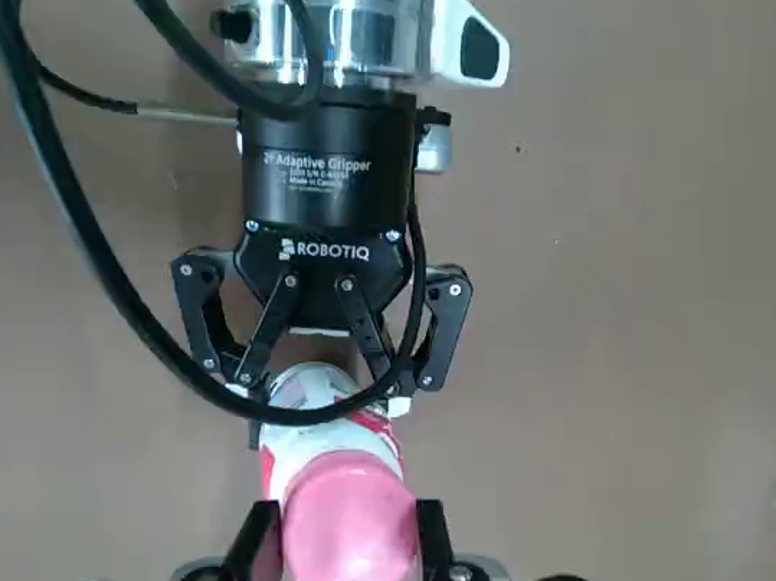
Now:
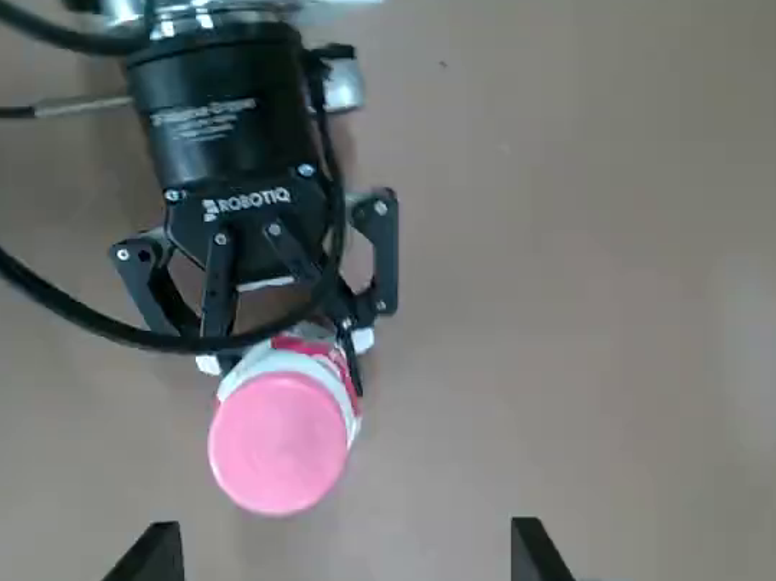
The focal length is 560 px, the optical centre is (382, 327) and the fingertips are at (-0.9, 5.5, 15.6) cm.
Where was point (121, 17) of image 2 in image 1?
[259, 56]
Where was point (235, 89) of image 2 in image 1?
[354, 150]
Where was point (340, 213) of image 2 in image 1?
[420, 289]
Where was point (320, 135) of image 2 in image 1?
[408, 200]
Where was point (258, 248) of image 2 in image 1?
[322, 297]
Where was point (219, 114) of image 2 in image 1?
[334, 170]
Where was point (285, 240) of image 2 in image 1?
[354, 298]
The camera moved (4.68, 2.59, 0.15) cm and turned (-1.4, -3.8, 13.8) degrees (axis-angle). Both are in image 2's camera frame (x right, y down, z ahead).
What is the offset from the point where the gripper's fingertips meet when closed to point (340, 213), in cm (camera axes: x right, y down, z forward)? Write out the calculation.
Same point in image 1: (420, 289)
Lens distortion: small
With the camera's turn undone = (420, 289) rotated by (1.4, 3.8, -13.8) degrees = (445, 263)
Disparity in x = 445 − 340 = 105 px
Pixels from centre = 445 − 382 = 63 px
Depth = (focal length × move right − pixels from centre × move ahead) / disparity = (560 × 4.68 − 63 × 0.15) / 105 = (2620.8 − 9.45) / 105 = 2611.35 / 105 = 24.9 cm
Right of the camera = (x − centre x) × depth / focal length = (340 − 382) × 24.9 / 560 = -1.9 cm
Down from the camera = (y − centre y) × depth / focal length = (213 − 327) × 24.9 / 560 = -5.1 cm
Offset = (right, down, depth) − fingertips = (-1.9, -5.1, 24.9) − (-0.9, 5.5, 15.6) = (-1.0, -10.6, 9.3) cm
Is that point where the fingertips would close? no
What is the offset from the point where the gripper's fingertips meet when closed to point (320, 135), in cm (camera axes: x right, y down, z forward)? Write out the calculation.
Same point in image 1: (408, 200)
Lens distortion: small
With the camera's turn undone = (408, 200) rotated by (1.4, 3.8, -13.8) degrees = (412, 178)
Disparity in x = 412 − 320 = 92 px
Pixels from centre = 412 − 382 = 30 px
Depth = (focal length × move right − pixels from centre × move ahead) / disparity = (560 × 4.68 − 30 × 0.15) / 92 = (2620.8 − 4.5) / 92 = 2616.3 / 92 = 28.4 cm
Right of the camera = (x − centre x) × depth / focal length = (320 − 382) × 28.4 / 560 = -3.1 cm
Down from the camera = (y − centre y) × depth / focal length = (135 − 327) × 28.4 / 560 = -9.7 cm
Offset = (right, down, depth) − fingertips = (-3.1, -9.7, 28.4) − (-0.9, 5.5, 15.6) = (-2.2, -15.2, 12.8) cm
Is that point where the fingertips would close? no
